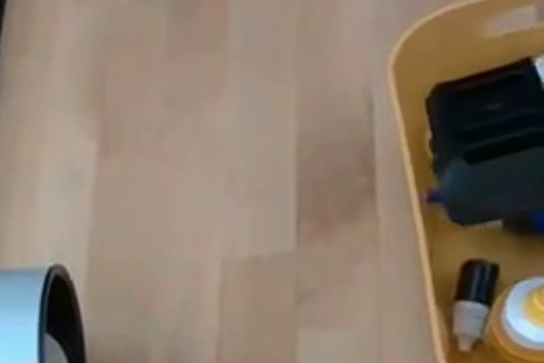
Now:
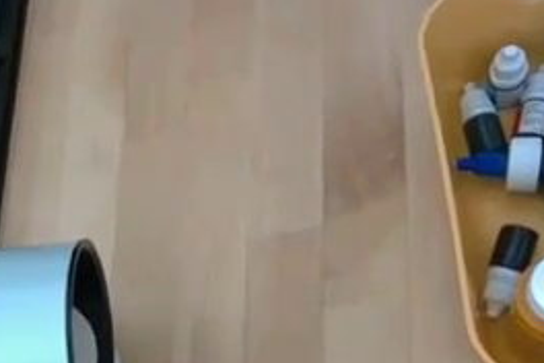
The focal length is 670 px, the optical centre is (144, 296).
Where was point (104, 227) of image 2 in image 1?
[76, 249]
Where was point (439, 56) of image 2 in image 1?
[408, 86]
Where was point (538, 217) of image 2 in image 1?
[504, 252]
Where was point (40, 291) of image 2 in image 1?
[12, 318]
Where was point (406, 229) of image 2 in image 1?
[378, 255]
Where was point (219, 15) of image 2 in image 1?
[194, 40]
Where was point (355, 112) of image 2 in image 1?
[328, 138]
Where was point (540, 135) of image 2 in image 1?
hidden
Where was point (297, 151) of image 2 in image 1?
[271, 176]
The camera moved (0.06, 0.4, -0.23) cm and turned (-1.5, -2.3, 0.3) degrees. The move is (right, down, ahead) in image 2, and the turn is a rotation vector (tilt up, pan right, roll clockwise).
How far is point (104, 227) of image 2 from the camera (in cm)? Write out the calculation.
In image 1: (76, 249)
Lens distortion: small
With the camera's turn undone = (76, 249) rotated by (1.5, 2.3, -0.3) degrees = (103, 232)
Disparity in y = 232 - 227 = 5 px, too small to triangulate
Depth by eye ≈ 46.4 cm
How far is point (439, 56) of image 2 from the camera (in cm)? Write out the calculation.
In image 1: (408, 86)
Lens distortion: small
With the camera's turn undone = (408, 86) rotated by (1.5, 2.3, -0.3) degrees = (441, 61)
Disparity in y = 61 - 56 = 5 px, too small to triangulate
Depth by eye ≈ 36.2 cm
